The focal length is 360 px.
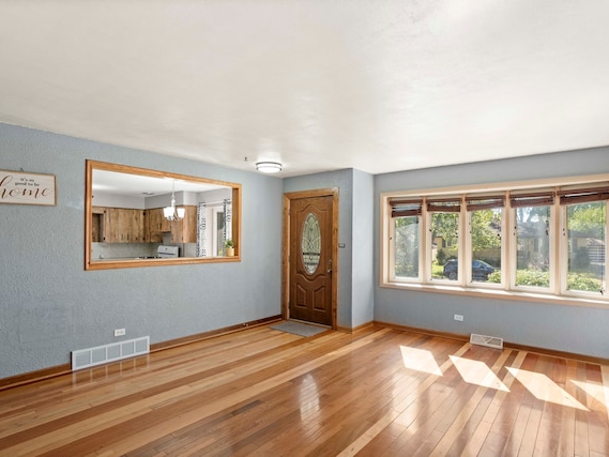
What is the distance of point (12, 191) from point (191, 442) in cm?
293

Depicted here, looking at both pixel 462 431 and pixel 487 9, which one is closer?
pixel 487 9

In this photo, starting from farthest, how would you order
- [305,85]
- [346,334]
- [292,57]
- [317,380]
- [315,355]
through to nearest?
[346,334], [315,355], [317,380], [305,85], [292,57]

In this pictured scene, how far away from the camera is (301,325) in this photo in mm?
5882

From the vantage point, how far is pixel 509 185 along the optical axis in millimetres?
4707

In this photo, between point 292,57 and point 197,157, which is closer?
point 292,57

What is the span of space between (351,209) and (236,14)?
157 inches

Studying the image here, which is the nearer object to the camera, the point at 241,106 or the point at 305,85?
the point at 305,85

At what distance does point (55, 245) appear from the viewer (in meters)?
3.81

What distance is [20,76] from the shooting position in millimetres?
2491

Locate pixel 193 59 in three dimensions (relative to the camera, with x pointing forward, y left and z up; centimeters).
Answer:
(221, 68, 103)

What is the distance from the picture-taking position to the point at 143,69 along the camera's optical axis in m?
2.35

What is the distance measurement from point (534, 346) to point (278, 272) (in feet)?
12.9

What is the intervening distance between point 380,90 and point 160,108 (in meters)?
1.84

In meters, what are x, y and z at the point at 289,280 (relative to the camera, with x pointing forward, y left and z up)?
(6.36, 0.26, -0.93)

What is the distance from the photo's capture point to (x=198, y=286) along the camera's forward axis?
5119mm

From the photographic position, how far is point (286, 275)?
6358mm

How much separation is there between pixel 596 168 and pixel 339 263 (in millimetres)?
3485

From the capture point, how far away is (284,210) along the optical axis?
6394 millimetres

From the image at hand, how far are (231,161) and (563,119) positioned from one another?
3862 millimetres

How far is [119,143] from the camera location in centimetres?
423

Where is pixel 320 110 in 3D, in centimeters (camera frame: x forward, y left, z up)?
(304, -14, 100)

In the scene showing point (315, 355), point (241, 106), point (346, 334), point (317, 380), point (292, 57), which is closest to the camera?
point (292, 57)
